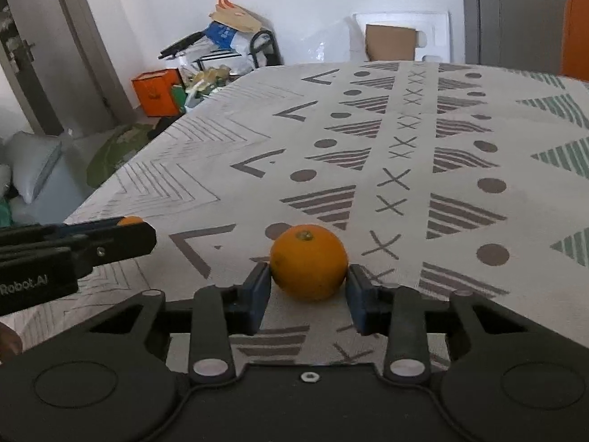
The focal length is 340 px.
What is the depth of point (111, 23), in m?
1.97
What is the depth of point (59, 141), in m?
1.20
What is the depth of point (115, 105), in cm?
238.3
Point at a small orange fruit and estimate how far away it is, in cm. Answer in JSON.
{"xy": [309, 259], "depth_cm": 13.7}
